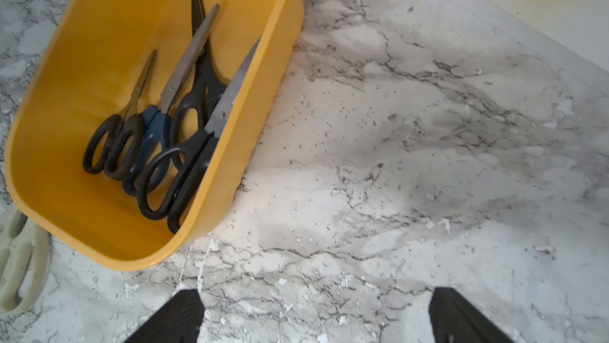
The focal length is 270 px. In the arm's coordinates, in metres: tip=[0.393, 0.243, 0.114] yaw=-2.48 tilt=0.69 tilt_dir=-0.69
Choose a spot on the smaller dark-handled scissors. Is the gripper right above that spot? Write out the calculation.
Smaller dark-handled scissors: pixel (195, 150)
Where the gripper would land: (334, 260)
Offset right in the picture ≈ -0.099 m
Offset up in the picture ≈ 0.073 m
Picture right, in the arm's axes = (cos(yaw), sin(yaw)) = (cos(-2.48), sin(-2.48)) = (-0.789, -0.614)
Picture up, in the arm's axes = (-sin(yaw), cos(yaw)) = (0.614, -0.789)
Move = offset right · picture right + offset up · picture up = -0.099 · (-0.789, -0.614) + 0.073 · (0.614, -0.789) = (0.123, 0.003) m
New position = tip + move = (0.393, 0.243) + (0.123, 0.003) = (0.516, 0.246) m
Length of the move = √(0.123² + 0.003²) = 0.123 m
Lined up (within 0.02 m)? 0.123 ≥ 0.02, so no
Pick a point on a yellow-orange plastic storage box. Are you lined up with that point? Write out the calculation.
Yellow-orange plastic storage box: pixel (129, 11)
Where the gripper would land: (334, 260)
Offset right in the picture ≈ -0.168 m
Offset up in the picture ≈ 0.184 m
Picture right, in the arm's axes = (cos(yaw), sin(yaw)) = (cos(-2.48), sin(-2.48)) = (-0.789, -0.614)
Picture up, in the arm's axes = (-sin(yaw), cos(yaw)) = (0.614, -0.789)
Move = offset right · picture right + offset up · picture up = -0.168 · (-0.789, -0.614) + 0.184 · (0.614, -0.789) = (0.246, -0.042) m
New position = tip + move = (0.393, 0.243) + (0.246, -0.042) = (0.639, 0.201) m
Length of the move = √(0.246² + (-0.042)²) = 0.250 m
Lined up (within 0.02 m)? 0.250 ≥ 0.02, so no
